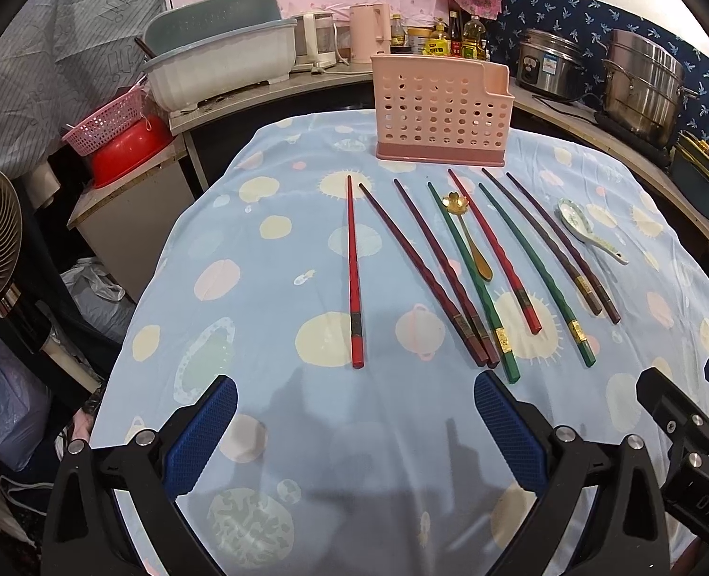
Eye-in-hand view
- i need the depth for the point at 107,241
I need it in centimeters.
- Approximately 54.4 centimeters.
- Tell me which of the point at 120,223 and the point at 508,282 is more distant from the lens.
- Probably the point at 120,223.
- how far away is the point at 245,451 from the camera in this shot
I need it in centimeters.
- 14.5 centimeters from the camera.
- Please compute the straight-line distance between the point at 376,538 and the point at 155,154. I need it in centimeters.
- Just about 86.5 centimeters.
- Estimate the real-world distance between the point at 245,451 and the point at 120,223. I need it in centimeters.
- Close to 70.6 centimeters.
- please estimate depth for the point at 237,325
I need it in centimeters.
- I'd say 20.7 centimeters.
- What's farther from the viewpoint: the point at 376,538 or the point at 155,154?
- The point at 155,154, I'd say.
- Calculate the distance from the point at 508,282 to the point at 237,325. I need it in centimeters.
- Around 22.1 centimeters, point to point.
